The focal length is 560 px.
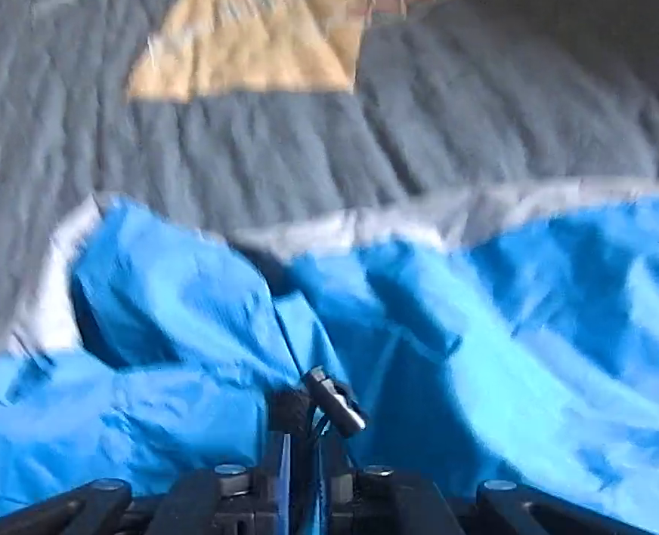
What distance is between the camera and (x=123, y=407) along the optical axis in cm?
20.0

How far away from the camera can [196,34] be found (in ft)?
1.399

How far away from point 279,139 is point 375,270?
0.484 ft

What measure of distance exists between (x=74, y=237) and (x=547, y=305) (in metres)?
0.202

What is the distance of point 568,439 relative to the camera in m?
0.146

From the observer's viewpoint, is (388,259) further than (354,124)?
No

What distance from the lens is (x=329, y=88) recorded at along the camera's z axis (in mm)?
343

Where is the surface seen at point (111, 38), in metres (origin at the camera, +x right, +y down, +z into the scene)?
(-0.202, -0.221, 0.474)

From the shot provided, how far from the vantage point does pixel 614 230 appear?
20.3 cm

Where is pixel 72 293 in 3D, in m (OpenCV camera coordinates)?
(-0.112, 0.010, 0.228)

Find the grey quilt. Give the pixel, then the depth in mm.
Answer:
(539, 106), 288 mm

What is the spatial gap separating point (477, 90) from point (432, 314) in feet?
0.591

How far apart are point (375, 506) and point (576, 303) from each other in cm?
14.1

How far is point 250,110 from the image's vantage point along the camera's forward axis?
353 mm

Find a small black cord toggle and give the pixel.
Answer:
(335, 400)

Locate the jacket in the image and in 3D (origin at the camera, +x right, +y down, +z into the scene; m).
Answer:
[653,347], at (0.117, 0.027, 0.178)

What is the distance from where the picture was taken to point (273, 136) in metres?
0.335

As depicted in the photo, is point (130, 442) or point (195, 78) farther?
point (195, 78)

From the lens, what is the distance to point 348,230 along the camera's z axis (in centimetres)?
25.1

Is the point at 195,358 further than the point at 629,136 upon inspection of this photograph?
No
